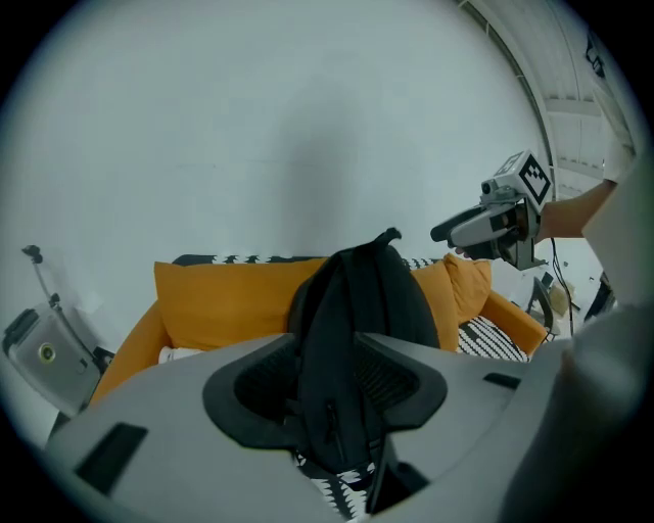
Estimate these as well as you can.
the spot at pixel (335, 157) distance from the spot at pixel (316, 177) (mm)	95
the spot at pixel (320, 158) to the spot at pixel (307, 239) dist (mm)	278
camera depth of the spot at pixel (365, 149) (mm)	470
the spot at pixel (382, 209) depth (from camera) (mm)	582
the spot at pixel (307, 239) depth from viewpoint (mm)	546
the spot at pixel (335, 157) depth estimate (mm)	458
the spot at pixel (356, 176) ↔ the spot at pixel (382, 209) distance (mm)	173
